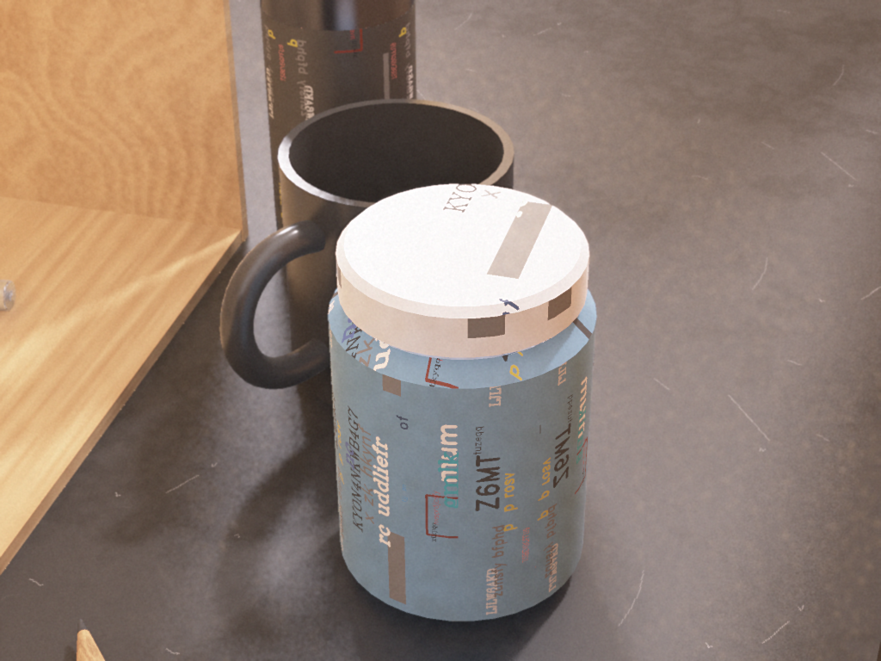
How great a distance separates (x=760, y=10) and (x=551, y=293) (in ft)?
1.44

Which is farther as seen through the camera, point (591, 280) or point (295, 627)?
point (591, 280)

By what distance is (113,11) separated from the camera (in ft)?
1.80

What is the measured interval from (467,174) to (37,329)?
0.502ft

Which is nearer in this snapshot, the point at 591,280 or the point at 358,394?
the point at 358,394

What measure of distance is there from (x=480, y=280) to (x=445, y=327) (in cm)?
1.6

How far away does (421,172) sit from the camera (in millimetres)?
527

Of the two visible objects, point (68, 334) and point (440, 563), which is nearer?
point (440, 563)

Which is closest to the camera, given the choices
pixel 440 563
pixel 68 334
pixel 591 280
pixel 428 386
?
pixel 428 386

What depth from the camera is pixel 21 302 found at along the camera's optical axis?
0.55 metres

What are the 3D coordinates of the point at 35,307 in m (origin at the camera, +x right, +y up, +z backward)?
(-0.138, 0.008, -0.543)

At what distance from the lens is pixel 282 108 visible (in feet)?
1.76

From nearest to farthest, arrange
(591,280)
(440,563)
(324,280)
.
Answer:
(440,563), (324,280), (591,280)

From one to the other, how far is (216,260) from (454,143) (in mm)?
106

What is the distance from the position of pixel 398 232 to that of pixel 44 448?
150mm

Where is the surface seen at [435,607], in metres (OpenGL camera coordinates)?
(-0.001, -0.072, -0.414)

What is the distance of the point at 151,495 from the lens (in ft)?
1.54

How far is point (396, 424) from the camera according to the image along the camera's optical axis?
0.39 m

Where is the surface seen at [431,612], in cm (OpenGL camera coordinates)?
(-0.2, -7.4, -41.6)

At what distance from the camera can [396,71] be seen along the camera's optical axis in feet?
1.74

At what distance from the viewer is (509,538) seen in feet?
1.32

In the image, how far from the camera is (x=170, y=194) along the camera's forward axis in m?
0.59

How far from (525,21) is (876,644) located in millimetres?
416
